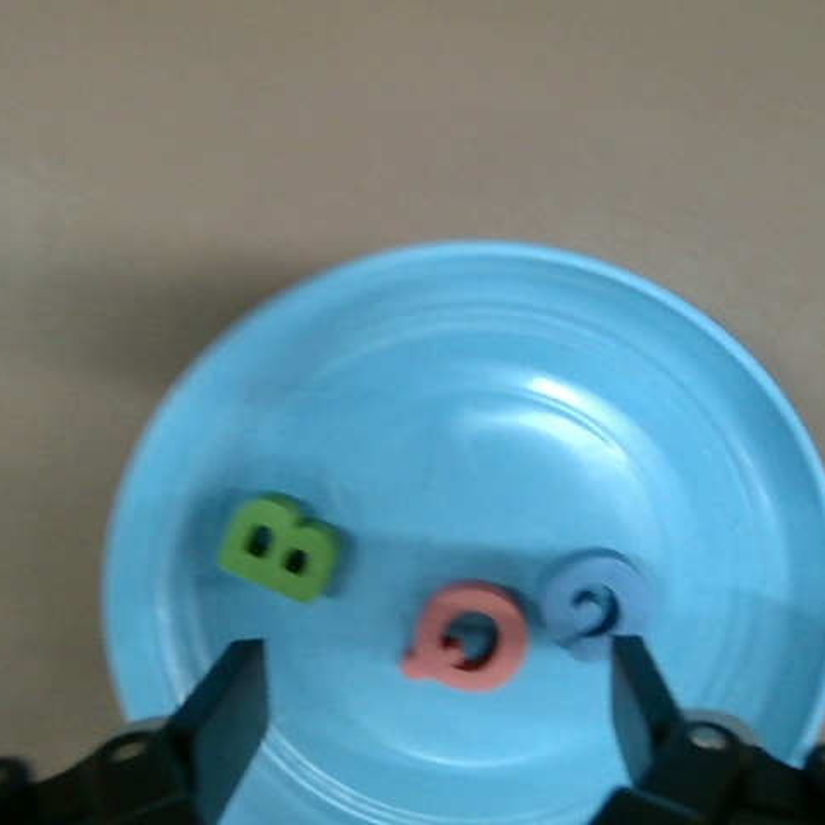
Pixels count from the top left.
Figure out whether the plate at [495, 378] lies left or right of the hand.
Going by the photo, right.
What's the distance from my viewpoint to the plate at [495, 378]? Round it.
Roughly 19 centimetres.
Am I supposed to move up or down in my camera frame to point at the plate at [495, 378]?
Up in the wrist-cam view.
